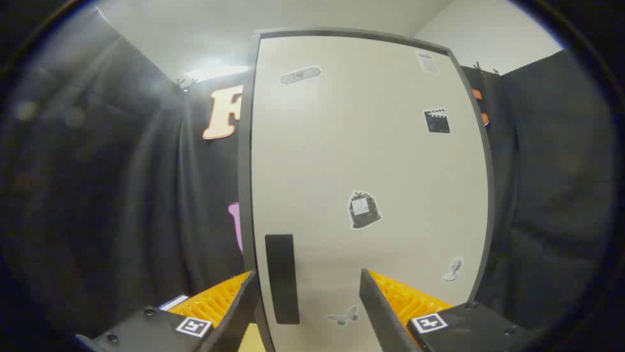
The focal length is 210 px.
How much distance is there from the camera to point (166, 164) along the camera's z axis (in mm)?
679

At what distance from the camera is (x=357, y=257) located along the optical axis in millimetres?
195

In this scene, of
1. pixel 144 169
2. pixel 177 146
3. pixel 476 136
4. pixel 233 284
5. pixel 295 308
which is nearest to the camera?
pixel 233 284

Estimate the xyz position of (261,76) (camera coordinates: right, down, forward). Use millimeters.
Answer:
(-59, -136, 218)

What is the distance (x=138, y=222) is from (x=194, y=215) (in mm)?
225

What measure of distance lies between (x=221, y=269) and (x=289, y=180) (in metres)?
0.669

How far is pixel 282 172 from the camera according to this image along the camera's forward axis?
20.4 centimetres

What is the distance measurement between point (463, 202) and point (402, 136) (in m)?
0.124

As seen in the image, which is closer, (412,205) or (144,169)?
(412,205)

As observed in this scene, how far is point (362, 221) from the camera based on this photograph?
0.656 feet

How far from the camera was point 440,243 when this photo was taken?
0.201 meters

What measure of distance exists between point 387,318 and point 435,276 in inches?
6.95

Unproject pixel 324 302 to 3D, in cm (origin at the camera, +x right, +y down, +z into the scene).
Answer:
(1.3, 15.6, 18.7)

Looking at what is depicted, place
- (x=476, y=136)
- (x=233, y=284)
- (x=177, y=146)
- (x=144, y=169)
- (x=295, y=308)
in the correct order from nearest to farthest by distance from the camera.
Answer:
(x=233, y=284)
(x=295, y=308)
(x=476, y=136)
(x=144, y=169)
(x=177, y=146)

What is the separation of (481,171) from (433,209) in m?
0.106

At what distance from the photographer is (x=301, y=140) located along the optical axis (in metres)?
0.208

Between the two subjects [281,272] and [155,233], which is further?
[155,233]

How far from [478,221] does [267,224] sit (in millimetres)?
263

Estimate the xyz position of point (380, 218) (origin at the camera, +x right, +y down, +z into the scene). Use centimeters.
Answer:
(6.9, 4.8, 20.1)

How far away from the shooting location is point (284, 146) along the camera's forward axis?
207 millimetres

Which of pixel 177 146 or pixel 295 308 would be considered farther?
pixel 177 146

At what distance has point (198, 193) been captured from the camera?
2.238 feet

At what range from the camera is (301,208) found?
19.9 centimetres
